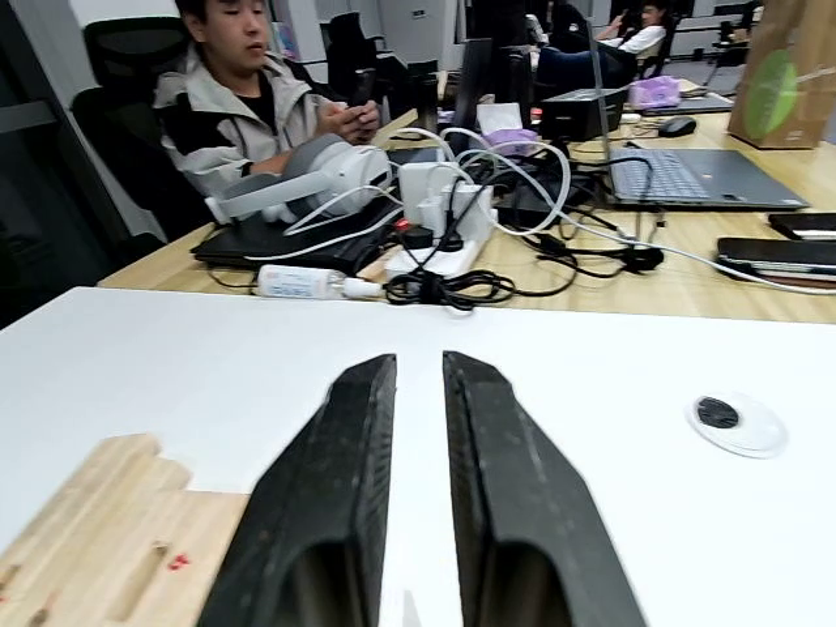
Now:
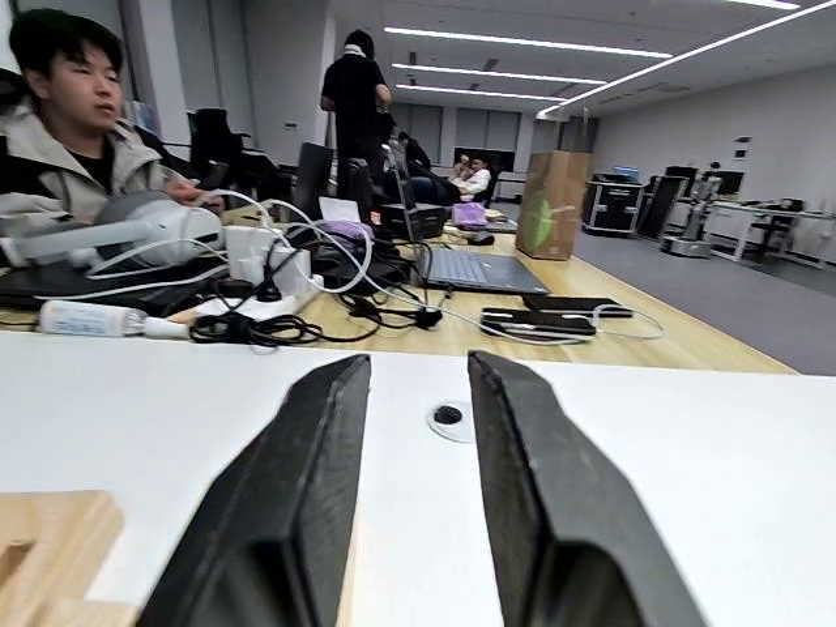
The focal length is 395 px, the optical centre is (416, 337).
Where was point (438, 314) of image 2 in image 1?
[655, 253]
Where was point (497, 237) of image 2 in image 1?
[699, 120]
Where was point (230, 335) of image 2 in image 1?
[423, 295]
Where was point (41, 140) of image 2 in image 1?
[213, 90]
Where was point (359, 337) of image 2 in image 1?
[556, 290]
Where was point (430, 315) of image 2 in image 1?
[642, 254]
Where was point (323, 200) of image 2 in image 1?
[482, 108]
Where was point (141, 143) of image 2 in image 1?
[293, 75]
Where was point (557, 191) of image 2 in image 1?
[810, 48]
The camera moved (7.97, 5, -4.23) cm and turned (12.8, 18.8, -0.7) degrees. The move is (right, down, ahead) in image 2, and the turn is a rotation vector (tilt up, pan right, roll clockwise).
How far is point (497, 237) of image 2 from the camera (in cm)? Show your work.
In image 1: (699, 120)
Lens distortion: small
With the camera's turn undone = (699, 120) rotated by (-12.8, -18.8, 0.7) degrees = (523, 248)
Parallax in x = 523 − 497 = 26 px
Pixels from centre = 523 − 416 = 107 px
Depth = (focal length × move right − pixels from centre × move ahead) ÷ parallax = (395 × 7.97 − 107 × (-4.23)) ÷ 26 = (3148.15 − (-452.61)) ÷ 26 = 3600.76 ÷ 26 = 138.5 cm
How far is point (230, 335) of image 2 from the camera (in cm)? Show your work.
In image 1: (423, 295)
Lens distortion: small
With the camera's turn undone = (423, 295) rotated by (-12.8, -18.8, 0.7) degrees = (289, 384)
Parallax in x = 289 − 230 = 59 px
Pixels from centre = 289 − 416 = -127 px
Depth = (focal length × move right − pixels from centre × move ahead) ÷ parallax = (395 × 7.97 − (-127) × (-4.23)) ÷ 59 = (3148.15 − 537.21) ÷ 59 = 2610.94 ÷ 59 = 44.3 cm
